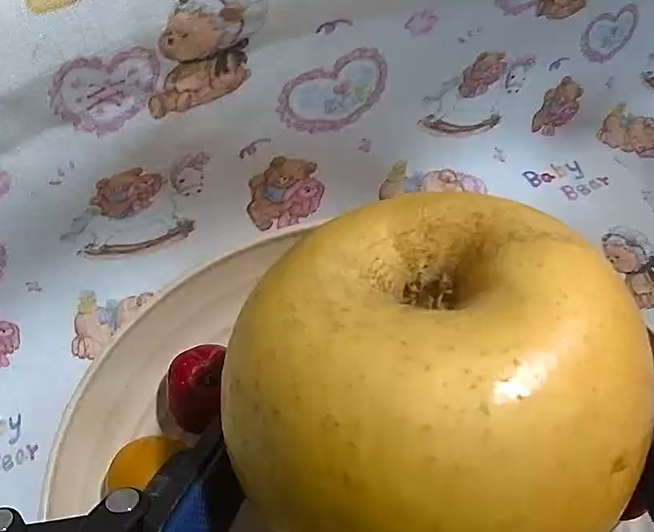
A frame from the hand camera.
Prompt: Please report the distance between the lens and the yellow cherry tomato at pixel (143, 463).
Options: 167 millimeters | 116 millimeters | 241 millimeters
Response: 116 millimeters

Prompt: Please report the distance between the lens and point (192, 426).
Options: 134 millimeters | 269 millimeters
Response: 134 millimeters

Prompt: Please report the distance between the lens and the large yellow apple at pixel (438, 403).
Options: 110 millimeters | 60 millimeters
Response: 60 millimeters

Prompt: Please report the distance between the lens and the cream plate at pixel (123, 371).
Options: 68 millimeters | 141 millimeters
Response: 141 millimeters

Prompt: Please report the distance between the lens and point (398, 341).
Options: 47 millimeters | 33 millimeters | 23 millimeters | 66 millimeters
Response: 66 millimeters

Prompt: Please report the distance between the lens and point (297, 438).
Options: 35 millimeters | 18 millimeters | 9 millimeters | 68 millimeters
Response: 68 millimeters

